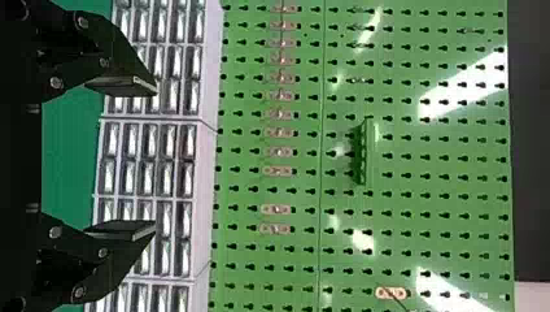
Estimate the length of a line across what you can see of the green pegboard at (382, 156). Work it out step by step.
Actual span ≈ 76.8 cm
Edge pixels: (218, 156), (509, 156)
Apparent span = 509 - 218 = 291 px
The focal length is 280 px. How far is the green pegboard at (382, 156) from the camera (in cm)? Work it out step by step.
Depth = focal length × actual span / apparent span = 280 × 76.8 / 291 = 73.9 cm
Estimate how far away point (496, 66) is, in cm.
75.9
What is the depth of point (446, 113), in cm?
74.4
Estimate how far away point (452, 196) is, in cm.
72.7
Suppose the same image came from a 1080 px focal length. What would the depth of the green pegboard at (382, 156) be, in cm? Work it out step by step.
Depth = focal length × actual span / apparent span = 1080 × 76.8 / 291 = 285.0 cm
